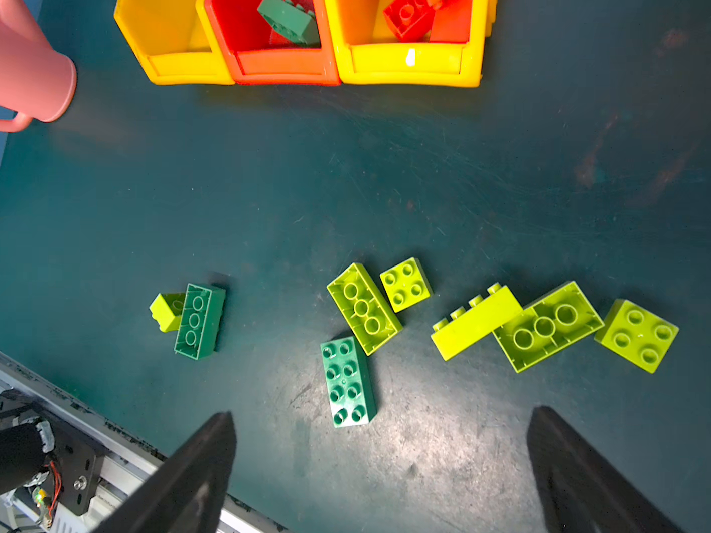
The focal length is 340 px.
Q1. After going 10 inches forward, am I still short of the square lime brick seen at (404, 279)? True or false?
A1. False.

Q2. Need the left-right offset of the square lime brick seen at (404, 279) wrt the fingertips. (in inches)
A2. right: 1.0

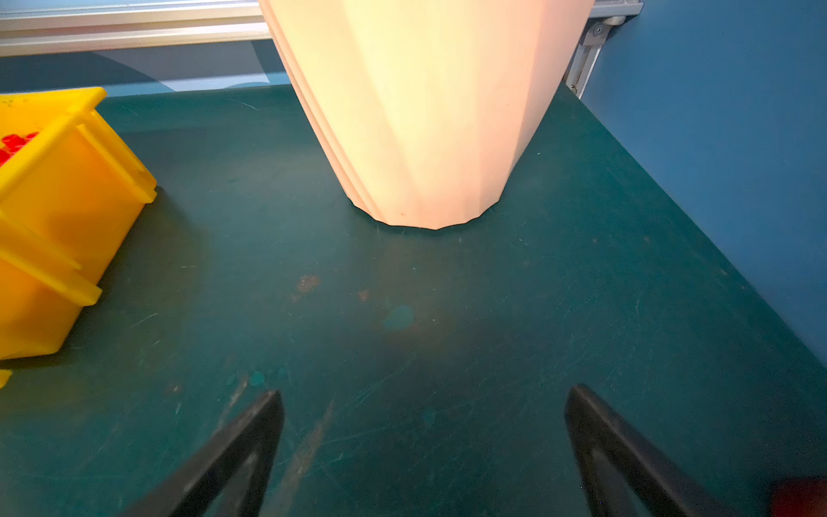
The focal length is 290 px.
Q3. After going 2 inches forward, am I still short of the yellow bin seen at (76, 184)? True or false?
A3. True.

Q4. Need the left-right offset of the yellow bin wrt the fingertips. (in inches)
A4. left: 9.0

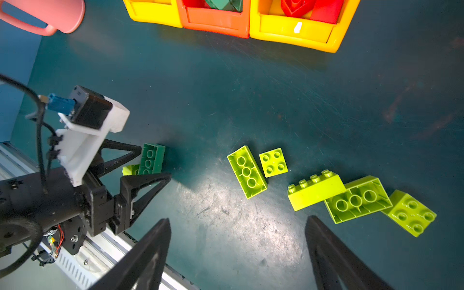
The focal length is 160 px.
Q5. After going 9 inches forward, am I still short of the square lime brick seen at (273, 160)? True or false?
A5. False.

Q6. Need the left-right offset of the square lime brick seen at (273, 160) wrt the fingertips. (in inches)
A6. right: 2.1

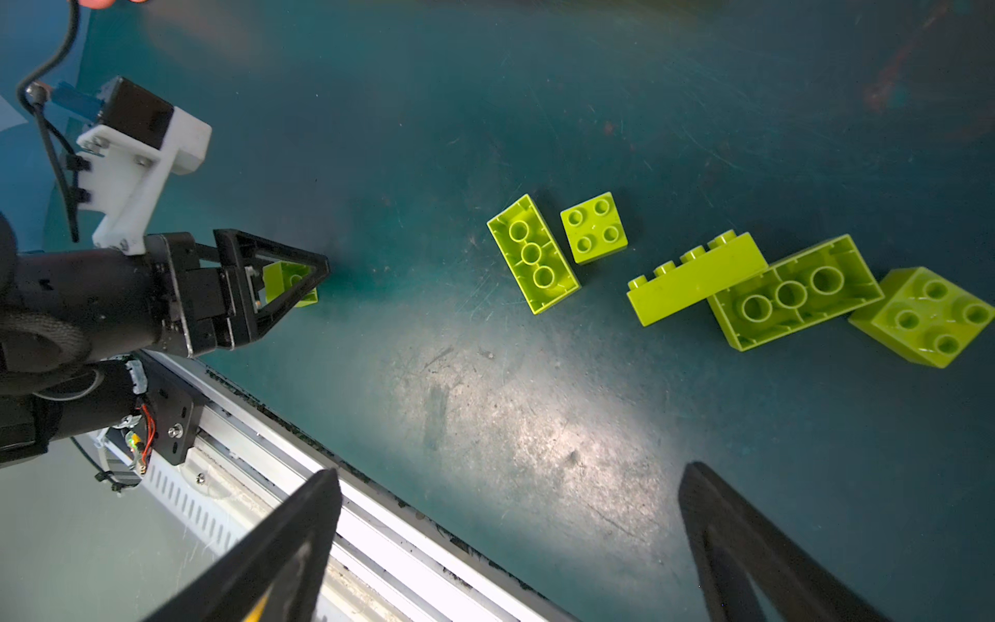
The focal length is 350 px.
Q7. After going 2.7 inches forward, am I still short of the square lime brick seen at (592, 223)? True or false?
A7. True.

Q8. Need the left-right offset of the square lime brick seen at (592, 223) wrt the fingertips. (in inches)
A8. right: 2.1

